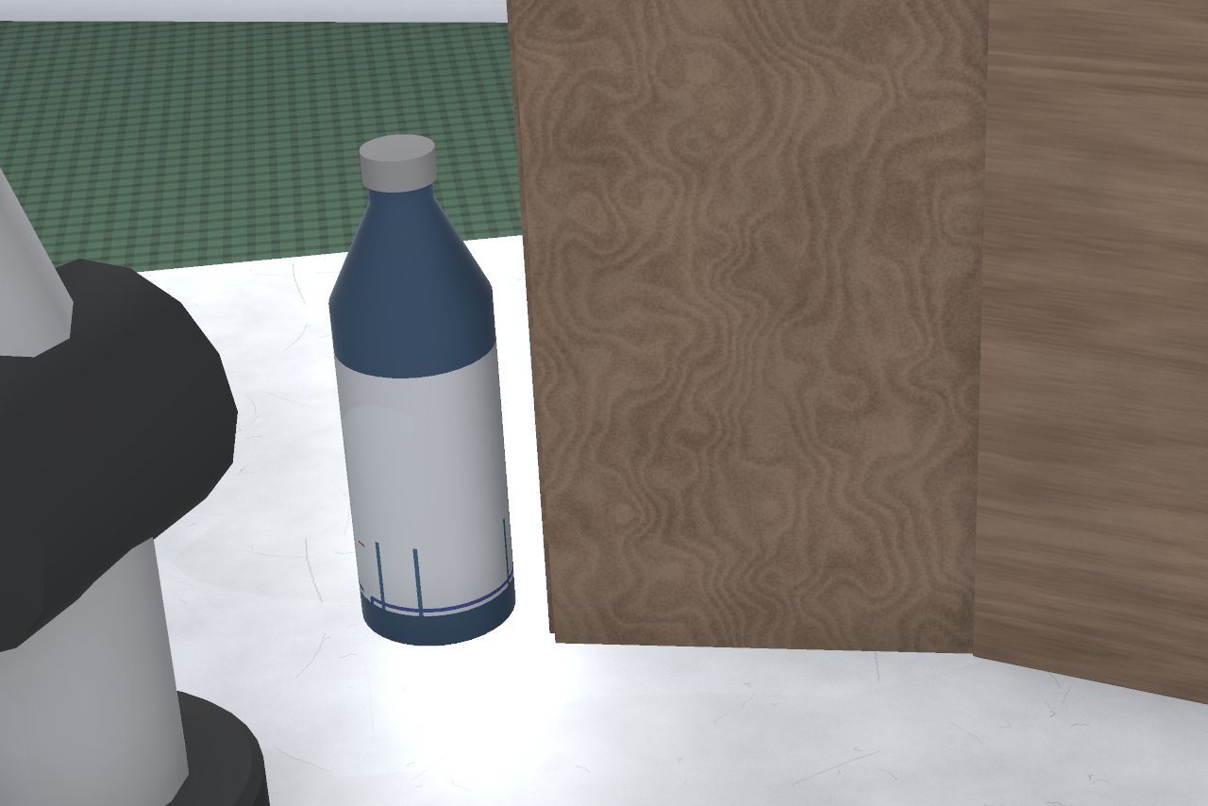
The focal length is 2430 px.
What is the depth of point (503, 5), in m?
3.966
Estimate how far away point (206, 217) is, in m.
3.286
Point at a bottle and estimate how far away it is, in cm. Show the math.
Position in the image: (421, 411)
Edges: (397, 135), (439, 645)
Apparent size = √((439 - 397)² + (645 - 135)²) = 512 px
Physical size ≈ 21.8 cm
Depth = focal length · physical size / apparent size = 2430 · 21.8 / 512 = 103.5 cm
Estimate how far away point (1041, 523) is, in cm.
95.7
